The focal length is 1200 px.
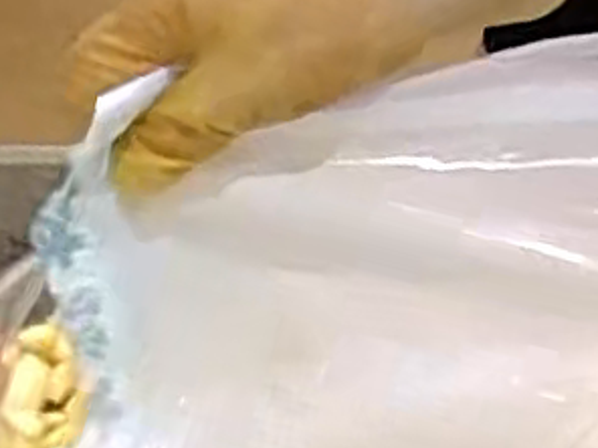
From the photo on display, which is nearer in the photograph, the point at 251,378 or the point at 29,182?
the point at 251,378

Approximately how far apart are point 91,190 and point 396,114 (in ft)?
0.327

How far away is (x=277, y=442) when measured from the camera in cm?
38.3

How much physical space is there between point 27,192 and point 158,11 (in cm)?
28.6

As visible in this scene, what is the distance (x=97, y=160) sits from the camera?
14.35 inches

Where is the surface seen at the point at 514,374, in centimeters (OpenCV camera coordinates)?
(6.7, 4.7, 36.9)

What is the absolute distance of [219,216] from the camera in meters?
0.392

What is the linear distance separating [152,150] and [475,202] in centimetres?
10.2

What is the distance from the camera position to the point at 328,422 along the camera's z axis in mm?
380

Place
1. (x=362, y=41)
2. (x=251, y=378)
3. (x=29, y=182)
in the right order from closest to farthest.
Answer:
(x=362, y=41) → (x=251, y=378) → (x=29, y=182)

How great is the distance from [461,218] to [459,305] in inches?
1.08

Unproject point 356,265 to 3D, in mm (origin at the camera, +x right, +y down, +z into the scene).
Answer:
(19, 13, 383)

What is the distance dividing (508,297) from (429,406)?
4.2 cm

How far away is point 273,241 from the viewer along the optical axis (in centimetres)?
39.1

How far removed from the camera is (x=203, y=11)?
13.77 inches

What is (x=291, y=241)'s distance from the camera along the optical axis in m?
0.389

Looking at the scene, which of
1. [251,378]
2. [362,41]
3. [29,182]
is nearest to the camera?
[362,41]

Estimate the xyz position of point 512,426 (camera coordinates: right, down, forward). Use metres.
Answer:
(0.066, 0.063, 0.368)

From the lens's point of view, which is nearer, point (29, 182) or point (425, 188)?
point (425, 188)

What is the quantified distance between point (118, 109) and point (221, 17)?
0.042m

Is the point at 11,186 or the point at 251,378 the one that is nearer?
the point at 251,378

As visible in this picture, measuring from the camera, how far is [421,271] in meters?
0.378

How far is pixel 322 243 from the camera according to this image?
386mm
